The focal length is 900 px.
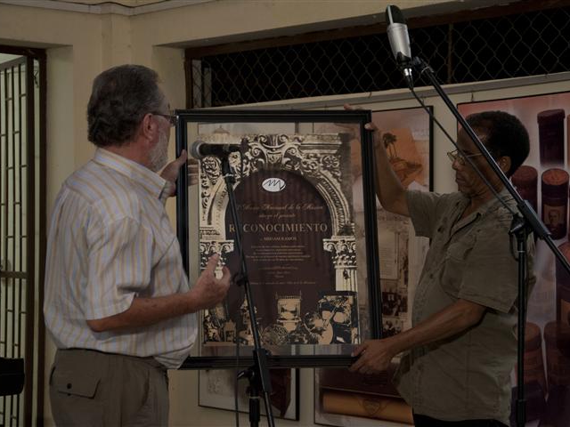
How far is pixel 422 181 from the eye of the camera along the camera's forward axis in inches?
162

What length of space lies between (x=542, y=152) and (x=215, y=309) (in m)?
1.67

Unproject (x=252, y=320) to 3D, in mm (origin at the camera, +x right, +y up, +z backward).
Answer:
(-90, -298, -2507)

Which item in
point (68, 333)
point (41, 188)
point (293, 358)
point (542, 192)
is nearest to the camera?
point (68, 333)

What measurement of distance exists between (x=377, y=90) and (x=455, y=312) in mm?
2077

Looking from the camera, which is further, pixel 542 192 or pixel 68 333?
pixel 542 192

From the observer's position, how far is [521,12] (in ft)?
13.1

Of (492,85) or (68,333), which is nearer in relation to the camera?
(68,333)

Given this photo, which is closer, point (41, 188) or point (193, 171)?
point (193, 171)

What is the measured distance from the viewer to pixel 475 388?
2673mm

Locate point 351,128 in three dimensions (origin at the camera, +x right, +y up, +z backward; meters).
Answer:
(0.21, 0.27, -2.89)

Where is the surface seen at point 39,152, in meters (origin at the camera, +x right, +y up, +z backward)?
(-1.39, 0.35, -5.14)

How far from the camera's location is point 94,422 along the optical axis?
91.4 inches

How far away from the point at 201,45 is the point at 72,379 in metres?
3.04

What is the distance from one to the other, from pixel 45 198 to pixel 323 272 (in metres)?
2.78

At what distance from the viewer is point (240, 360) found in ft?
8.96

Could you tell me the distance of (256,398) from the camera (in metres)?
2.54

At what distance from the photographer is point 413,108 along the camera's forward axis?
413cm

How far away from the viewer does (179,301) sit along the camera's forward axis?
2.32m

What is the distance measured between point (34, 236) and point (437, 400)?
3116 mm

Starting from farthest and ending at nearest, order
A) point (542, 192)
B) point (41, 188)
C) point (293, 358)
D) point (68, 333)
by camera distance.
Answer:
point (41, 188) → point (542, 192) → point (293, 358) → point (68, 333)

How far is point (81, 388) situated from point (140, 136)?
2.20 ft

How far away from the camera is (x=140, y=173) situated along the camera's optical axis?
2392mm
